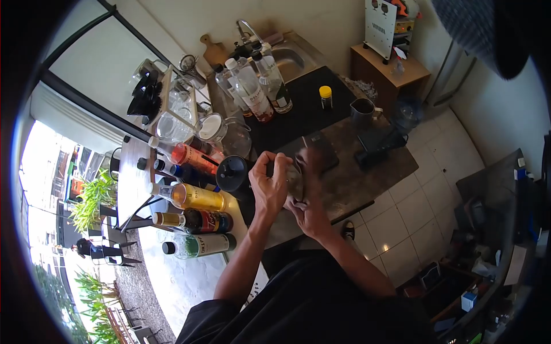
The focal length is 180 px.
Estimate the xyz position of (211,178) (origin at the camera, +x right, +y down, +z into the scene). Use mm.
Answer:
(-256, 16, 565)

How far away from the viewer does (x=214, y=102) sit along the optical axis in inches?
31.14

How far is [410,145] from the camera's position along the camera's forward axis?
3.920ft

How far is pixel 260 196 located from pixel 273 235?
31.4 centimetres

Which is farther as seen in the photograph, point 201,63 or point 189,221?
point 201,63

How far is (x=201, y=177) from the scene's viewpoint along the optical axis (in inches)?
20.45

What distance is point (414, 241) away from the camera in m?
0.97

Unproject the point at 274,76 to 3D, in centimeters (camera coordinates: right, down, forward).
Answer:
(-4.0, -31.9, 50.9)

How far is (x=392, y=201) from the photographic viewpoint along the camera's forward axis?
3.727ft

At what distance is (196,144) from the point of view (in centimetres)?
60.9

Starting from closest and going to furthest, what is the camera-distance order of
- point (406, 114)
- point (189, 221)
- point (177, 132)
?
point (189, 221) < point (177, 132) < point (406, 114)

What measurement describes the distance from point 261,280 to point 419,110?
4.687 ft

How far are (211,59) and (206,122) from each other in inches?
22.45

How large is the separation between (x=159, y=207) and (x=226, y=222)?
1.33m

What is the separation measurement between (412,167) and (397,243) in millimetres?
880

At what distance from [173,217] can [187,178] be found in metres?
0.15

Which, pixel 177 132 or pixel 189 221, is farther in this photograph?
pixel 177 132

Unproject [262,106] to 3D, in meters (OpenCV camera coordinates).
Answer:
(-0.082, -0.234, 0.568)

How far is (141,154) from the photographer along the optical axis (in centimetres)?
108.0

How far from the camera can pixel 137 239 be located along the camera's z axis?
78.36 inches

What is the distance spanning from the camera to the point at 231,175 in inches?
17.46

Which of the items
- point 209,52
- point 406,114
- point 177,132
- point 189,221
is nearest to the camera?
point 189,221
